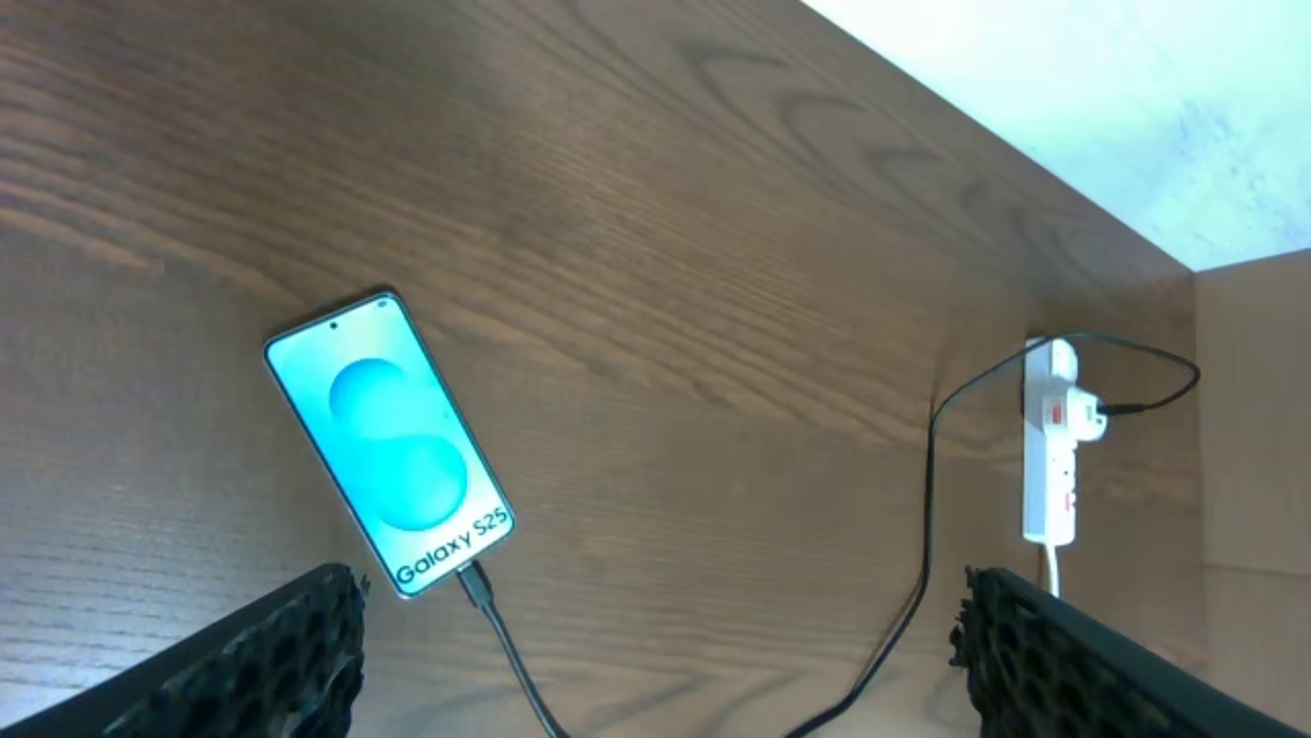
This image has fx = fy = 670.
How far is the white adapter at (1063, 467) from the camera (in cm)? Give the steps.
Real size ≈ 20.3 cm
Endpoints: (1063, 544), (1065, 341)
Size in the image = √((1065 − 1063)² + (544 − 341)²) = 203 px
Distance = focal length × real size ÷ size in the image = 670 × 20.3 ÷ 203 = 67.0 cm
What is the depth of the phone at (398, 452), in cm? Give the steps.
Real size ≈ 14.5 cm
Endpoints: (325, 315), (459, 566)
Size in the image = √((459 − 325)² + (566 − 315)²) = 285 px
Distance = focal length × real size ÷ size in the image = 670 × 14.5 ÷ 285 = 34.1 cm
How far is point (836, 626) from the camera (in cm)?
50.5
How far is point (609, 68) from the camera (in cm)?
44.2
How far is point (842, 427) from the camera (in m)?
0.53
